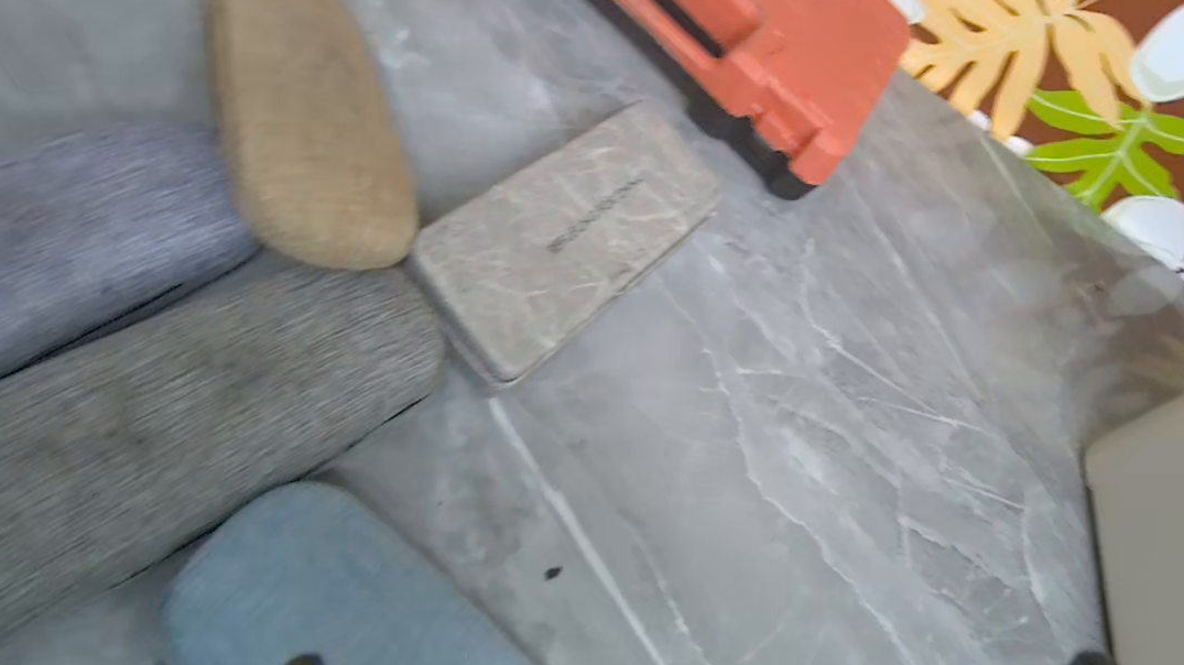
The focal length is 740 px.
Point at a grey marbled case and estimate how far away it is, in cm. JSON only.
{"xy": [549, 244], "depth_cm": 31.5}
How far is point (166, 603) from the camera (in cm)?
20.2
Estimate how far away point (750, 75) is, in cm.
40.8
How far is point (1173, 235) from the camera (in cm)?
73.9
